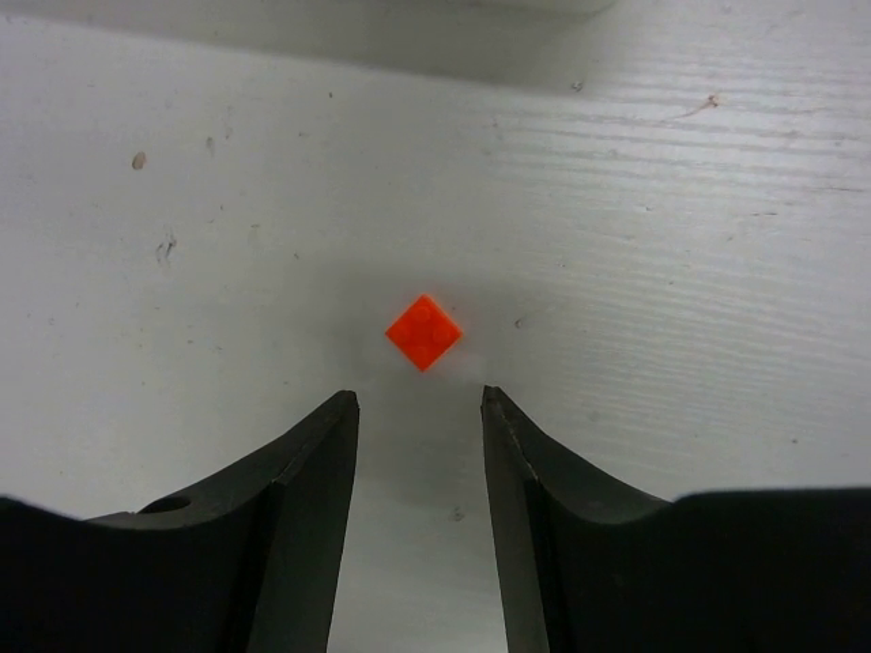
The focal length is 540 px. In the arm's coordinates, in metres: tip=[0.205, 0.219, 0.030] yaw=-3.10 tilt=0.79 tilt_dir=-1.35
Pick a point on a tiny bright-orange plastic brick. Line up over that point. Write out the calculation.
Tiny bright-orange plastic brick: pixel (425, 332)
Where the gripper would land: (425, 393)
Error right in the image ≈ 0.001 m
Error up in the image ≈ 0.018 m
Image right, in the arm's axes = (cos(yaw), sin(yaw)) = (cos(-3.10), sin(-3.10)) = (-0.999, -0.042)
Image up, in the arm's axes = (-sin(yaw), cos(yaw)) = (0.042, -0.999)
Move = error right × image right + error up × image up = 0.001 × (-0.999, -0.042) + 0.018 × (0.042, -0.999) = (0.000, -0.018) m
Target = tip + move = (0.205, 0.219) + (0.000, -0.018) = (0.205, 0.201) m
Length of the move = √(0.000² + (-0.018)²) = 0.018 m
Lined up before the move (within 0.02 m)? 0.018 < 0.02, so yes
